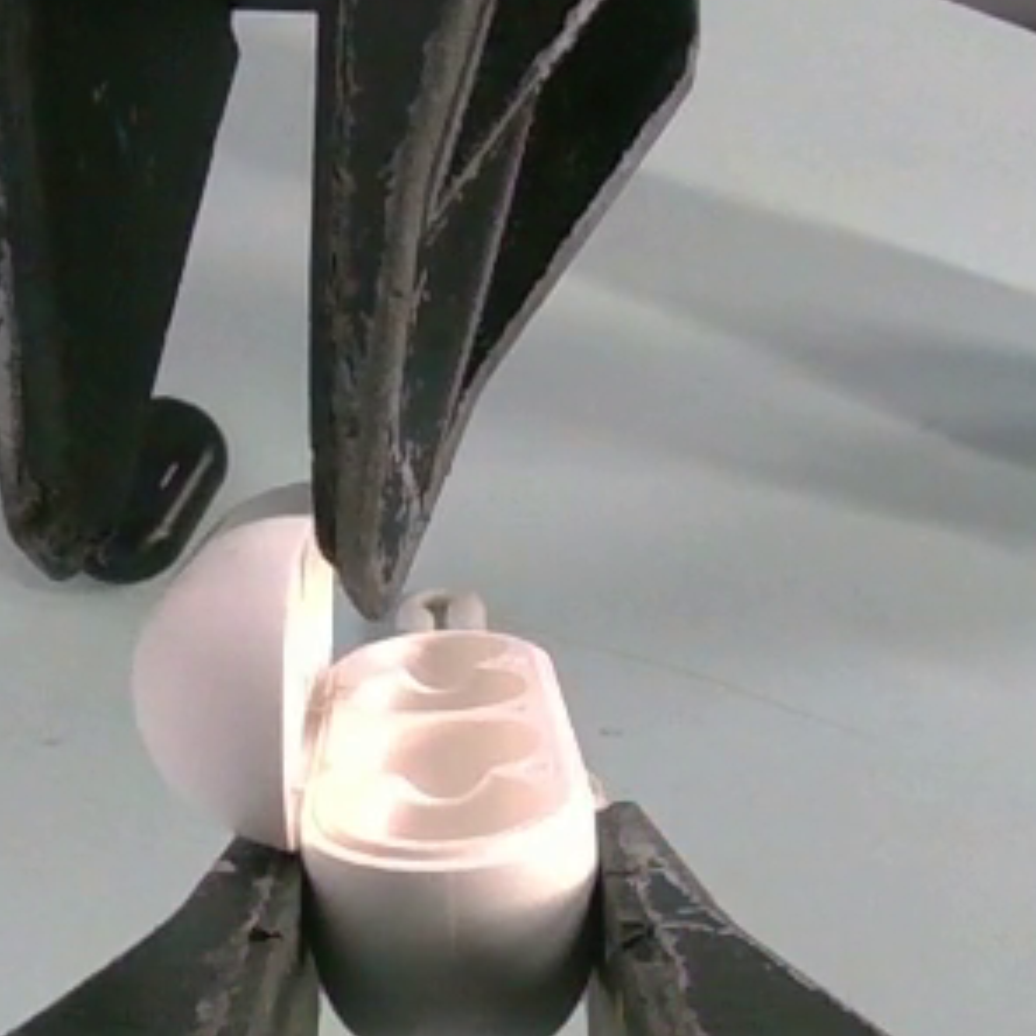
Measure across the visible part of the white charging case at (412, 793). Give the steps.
Real size ≈ 5.1 cm
Edges: (217, 529), (569, 1005)
Size in the image = √((569 − 217)² + (1005 − 529)²) = 592 px
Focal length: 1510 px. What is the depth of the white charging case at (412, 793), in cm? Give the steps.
Distance = focal length × real size / size in the image = 1510 × 5.1 / 592 = 13.0 cm
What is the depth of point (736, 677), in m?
0.500
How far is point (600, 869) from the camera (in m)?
0.124
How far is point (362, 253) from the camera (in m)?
0.131
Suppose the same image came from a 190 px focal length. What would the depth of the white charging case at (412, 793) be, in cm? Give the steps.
Distance = focal length × real size / size in the image = 190 × 5.1 / 592 = 1.6 cm
